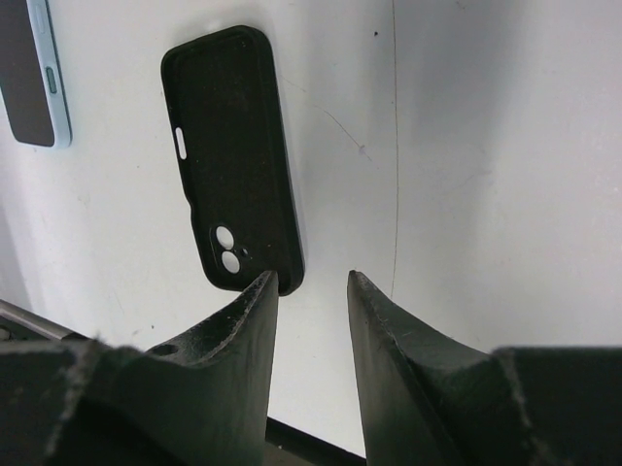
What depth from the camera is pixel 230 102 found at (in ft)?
0.719

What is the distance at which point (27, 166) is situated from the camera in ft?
1.183

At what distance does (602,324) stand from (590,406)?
0.571 feet

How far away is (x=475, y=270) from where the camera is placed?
18.4cm

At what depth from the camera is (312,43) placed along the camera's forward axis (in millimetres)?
190

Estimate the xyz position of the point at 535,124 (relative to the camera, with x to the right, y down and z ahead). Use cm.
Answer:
(9.3, -4.3, 15.4)

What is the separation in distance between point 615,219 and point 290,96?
160 mm

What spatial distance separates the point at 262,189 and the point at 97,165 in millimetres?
166

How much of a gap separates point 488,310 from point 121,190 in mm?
273

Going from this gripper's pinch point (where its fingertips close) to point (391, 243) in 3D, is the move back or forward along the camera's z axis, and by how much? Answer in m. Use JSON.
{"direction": "forward", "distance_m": 0.052}

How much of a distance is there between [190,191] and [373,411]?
0.664 feet

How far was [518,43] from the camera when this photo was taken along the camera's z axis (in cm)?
14.9

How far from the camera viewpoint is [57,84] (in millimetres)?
294

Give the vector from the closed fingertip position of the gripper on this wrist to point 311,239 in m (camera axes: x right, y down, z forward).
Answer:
(0.002, -0.011, 0.075)

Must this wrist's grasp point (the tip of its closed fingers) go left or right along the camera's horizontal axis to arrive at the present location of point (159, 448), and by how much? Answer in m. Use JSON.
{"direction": "left", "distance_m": 0.017}

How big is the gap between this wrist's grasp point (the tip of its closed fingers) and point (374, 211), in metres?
0.067

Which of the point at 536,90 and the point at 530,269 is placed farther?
the point at 530,269

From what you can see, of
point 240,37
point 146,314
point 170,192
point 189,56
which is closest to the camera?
point 240,37

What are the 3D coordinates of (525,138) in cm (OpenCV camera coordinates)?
(9.0, -3.8, 15.7)

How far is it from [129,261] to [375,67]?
25.8 cm

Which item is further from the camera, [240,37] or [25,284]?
[25,284]

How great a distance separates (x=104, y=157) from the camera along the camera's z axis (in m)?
0.299

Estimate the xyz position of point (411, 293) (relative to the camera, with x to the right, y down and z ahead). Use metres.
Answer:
(0.055, 0.035, 0.205)

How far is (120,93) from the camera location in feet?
0.881

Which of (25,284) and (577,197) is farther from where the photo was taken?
(25,284)

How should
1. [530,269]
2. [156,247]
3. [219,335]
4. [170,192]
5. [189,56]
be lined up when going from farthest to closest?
[156,247]
[170,192]
[189,56]
[530,269]
[219,335]

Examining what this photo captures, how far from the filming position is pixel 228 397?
65 mm
